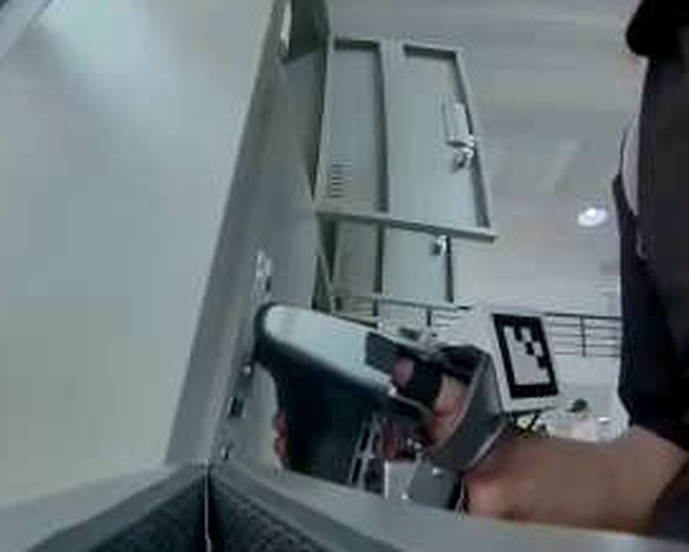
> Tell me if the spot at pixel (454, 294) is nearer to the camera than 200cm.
yes
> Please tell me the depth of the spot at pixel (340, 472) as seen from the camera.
23.4cm from the camera.
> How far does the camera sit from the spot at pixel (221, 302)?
Roughly 19.7cm.
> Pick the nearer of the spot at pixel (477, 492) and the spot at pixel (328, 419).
The spot at pixel (477, 492) is closer to the camera.
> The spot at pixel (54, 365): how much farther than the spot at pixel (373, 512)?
It's 8.4cm farther away.
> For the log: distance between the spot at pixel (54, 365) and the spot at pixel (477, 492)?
approx 24.9cm
